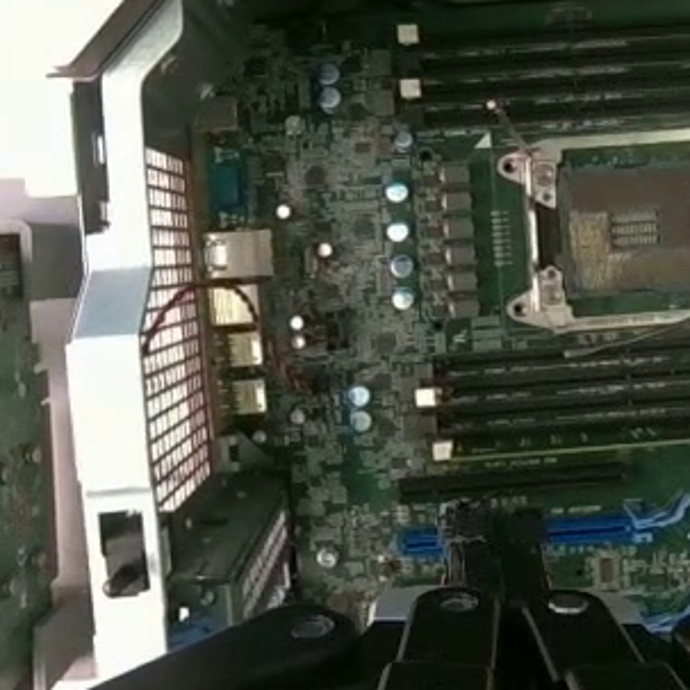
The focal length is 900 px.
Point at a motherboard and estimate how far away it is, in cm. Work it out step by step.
Location: (625, 267)
Endpoints: (580, 0), (608, 591)
Apparent size = √((608 − 580)² + (591 − 0)²) = 592 px
True size ≈ 23.2 cm
Depth = focal length × true size / apparent size = 900 × 23.2 / 592 = 35.3 cm
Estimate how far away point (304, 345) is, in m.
0.343
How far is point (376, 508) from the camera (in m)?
0.353
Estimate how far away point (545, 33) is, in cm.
34.7
